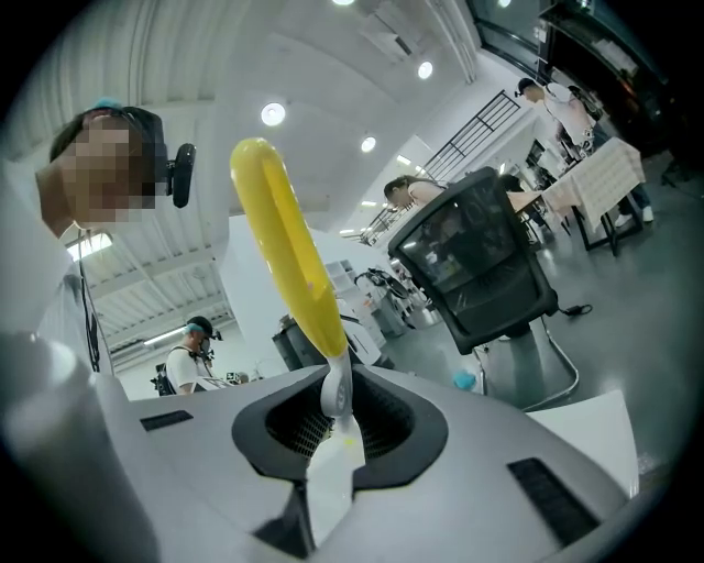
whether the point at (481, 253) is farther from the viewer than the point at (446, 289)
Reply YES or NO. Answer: NO
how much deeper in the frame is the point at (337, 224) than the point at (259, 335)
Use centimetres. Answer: 472 centimeters
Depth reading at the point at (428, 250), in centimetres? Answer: 60 centimeters
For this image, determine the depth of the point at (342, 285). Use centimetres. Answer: 325 centimeters
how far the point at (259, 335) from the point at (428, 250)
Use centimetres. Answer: 182 centimeters
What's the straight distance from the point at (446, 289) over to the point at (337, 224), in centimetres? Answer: 624 centimeters
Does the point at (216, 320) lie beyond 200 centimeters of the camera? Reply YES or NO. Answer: YES
